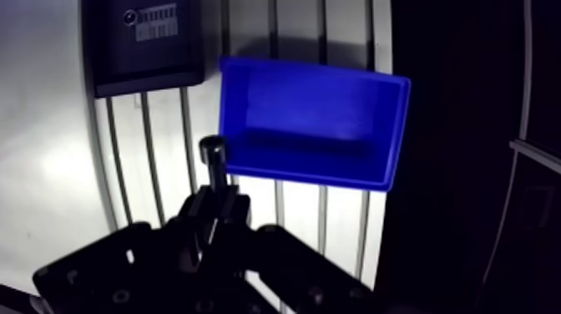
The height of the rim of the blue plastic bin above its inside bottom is 3 inches.
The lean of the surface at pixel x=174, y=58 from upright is 88 deg.
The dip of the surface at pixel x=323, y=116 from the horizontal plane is 4 deg.
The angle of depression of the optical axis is 73 deg.
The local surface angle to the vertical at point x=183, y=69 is 27 deg.
